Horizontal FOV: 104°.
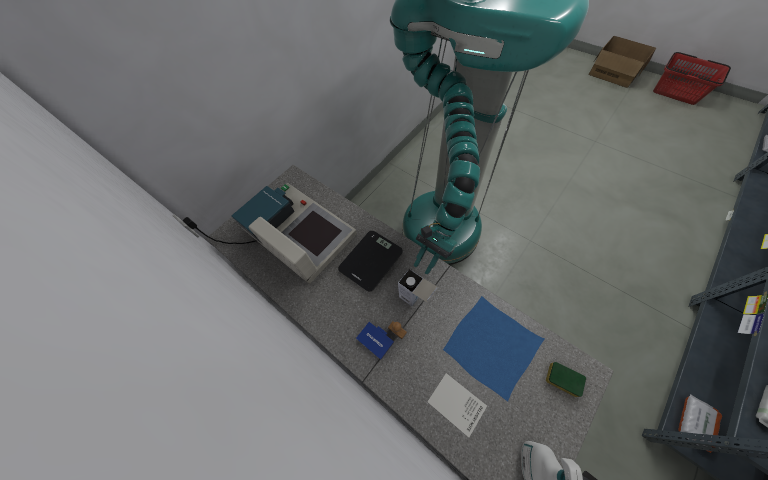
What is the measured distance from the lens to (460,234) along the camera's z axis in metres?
1.972

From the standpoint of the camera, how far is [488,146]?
4.784ft

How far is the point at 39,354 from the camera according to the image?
3.11 inches

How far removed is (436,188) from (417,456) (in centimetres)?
164.0

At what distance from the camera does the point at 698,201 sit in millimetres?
2191

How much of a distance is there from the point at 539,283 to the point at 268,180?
5.908ft

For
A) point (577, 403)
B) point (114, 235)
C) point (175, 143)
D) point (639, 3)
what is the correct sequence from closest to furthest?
point (114, 235) → point (577, 403) → point (175, 143) → point (639, 3)

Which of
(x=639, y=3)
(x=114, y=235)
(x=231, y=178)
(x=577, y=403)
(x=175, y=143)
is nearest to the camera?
(x=114, y=235)

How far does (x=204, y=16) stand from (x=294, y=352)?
3.919 feet

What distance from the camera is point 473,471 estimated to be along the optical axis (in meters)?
0.843

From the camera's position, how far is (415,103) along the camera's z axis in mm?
2434

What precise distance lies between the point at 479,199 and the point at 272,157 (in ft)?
5.047

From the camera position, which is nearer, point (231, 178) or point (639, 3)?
point (231, 178)

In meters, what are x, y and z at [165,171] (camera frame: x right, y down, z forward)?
(-0.869, -0.272, 1.191)

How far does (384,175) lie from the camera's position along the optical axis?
252.4 cm

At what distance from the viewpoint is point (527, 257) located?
81.66 inches

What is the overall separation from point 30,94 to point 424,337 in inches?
52.57

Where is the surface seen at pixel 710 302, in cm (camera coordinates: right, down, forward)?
(188.3, 36.0, 172.7)

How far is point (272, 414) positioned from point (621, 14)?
4.069 metres

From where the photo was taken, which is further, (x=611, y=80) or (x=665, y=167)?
(x=611, y=80)

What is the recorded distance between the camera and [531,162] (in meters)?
2.479

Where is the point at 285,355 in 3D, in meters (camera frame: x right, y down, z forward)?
(-0.122, 0.143, 0.372)

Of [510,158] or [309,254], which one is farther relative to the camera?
[510,158]
